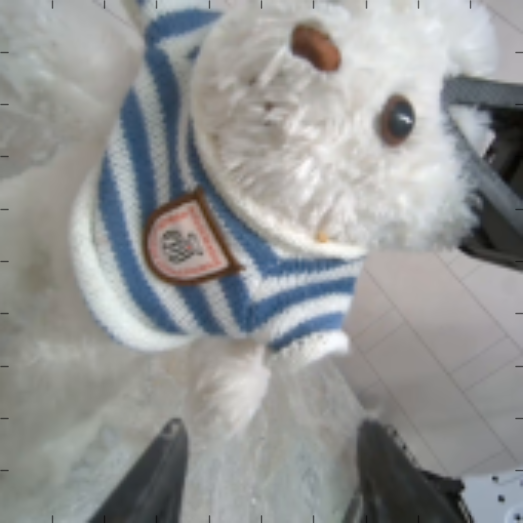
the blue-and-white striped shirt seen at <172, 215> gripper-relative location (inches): left by 1.3, then up by 1.7, then forward by 1.8
